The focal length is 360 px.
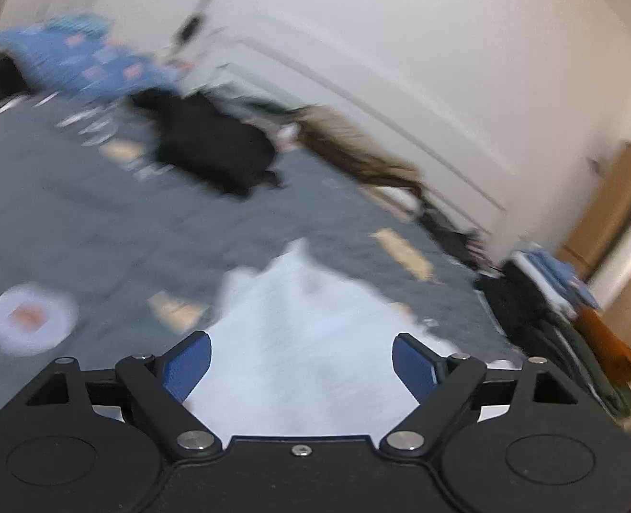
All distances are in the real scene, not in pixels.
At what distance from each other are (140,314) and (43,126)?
0.370m

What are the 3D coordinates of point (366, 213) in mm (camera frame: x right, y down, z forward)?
(156, -131, 1095)

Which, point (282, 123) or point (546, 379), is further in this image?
point (282, 123)

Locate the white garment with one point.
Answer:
[306,342]

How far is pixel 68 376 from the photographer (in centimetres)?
7.7

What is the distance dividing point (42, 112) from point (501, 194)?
2049 mm

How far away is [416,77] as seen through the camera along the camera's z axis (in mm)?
1632

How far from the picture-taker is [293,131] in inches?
55.74

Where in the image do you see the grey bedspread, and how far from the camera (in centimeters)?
[28,203], 28.8 centimeters

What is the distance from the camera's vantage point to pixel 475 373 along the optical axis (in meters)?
0.090

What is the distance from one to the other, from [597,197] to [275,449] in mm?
2437

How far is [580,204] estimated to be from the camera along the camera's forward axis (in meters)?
1.870

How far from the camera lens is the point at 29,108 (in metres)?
0.397

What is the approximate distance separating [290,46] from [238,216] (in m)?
1.403

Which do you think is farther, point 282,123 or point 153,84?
point 282,123

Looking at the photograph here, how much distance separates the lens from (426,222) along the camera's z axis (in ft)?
4.947

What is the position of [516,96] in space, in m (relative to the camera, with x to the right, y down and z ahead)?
(1.140, -0.886, 1.639)

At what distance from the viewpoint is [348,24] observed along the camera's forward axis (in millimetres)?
1539

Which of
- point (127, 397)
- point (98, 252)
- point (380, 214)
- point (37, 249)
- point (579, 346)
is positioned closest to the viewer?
point (127, 397)
